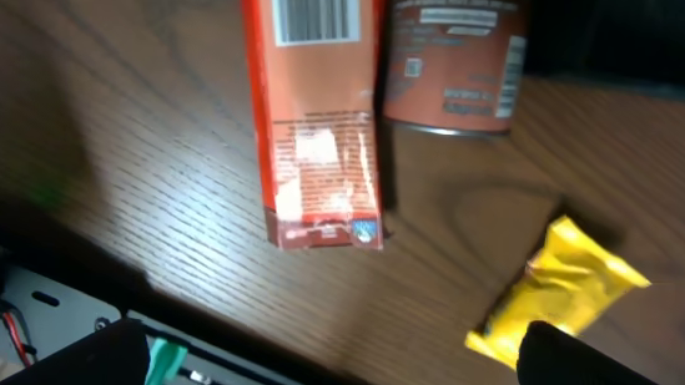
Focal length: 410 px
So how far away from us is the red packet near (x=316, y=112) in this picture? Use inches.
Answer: 7.8 in.
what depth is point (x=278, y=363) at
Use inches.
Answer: 11.7 in.
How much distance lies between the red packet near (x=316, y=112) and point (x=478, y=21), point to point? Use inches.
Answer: 3.2 in.
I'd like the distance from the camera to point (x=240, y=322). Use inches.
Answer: 11.2 in.
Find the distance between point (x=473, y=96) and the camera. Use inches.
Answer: 7.3 in.
